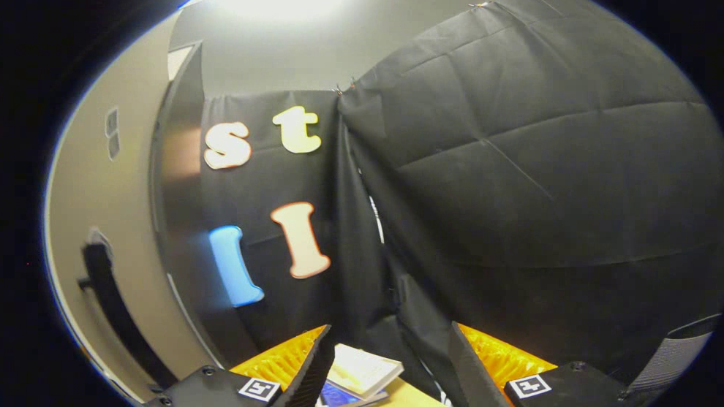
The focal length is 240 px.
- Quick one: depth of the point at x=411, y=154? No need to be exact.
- 72 cm
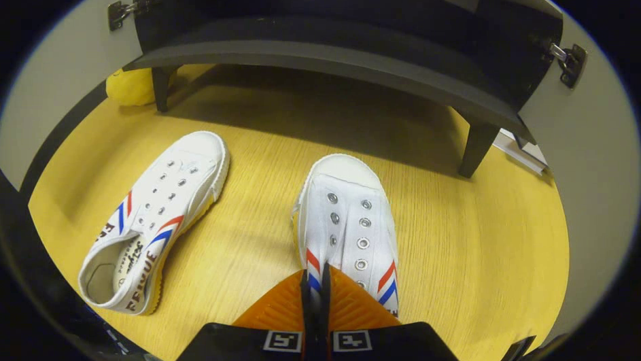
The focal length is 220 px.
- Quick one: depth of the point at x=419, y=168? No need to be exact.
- 25 cm
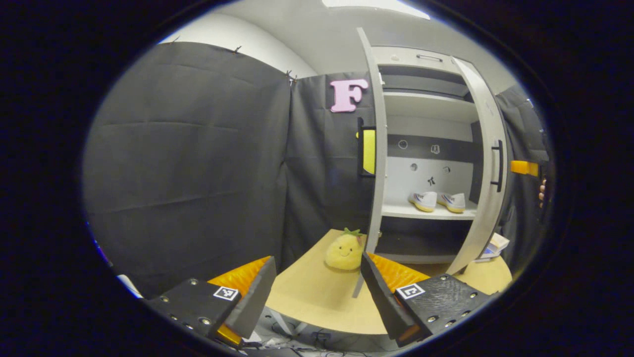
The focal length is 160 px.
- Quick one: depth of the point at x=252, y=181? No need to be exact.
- 94 cm
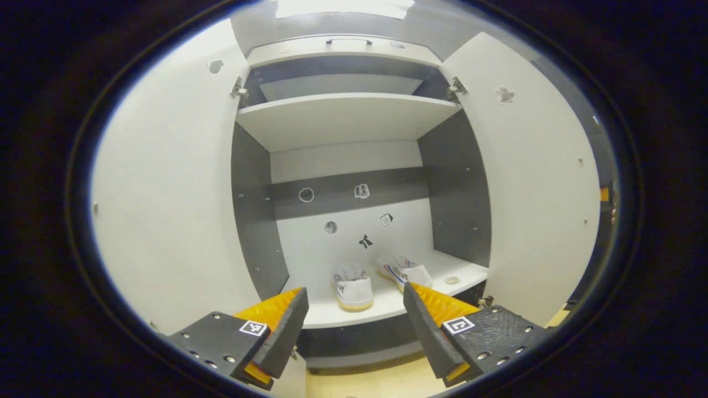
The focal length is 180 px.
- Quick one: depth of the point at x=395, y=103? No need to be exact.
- 35 cm
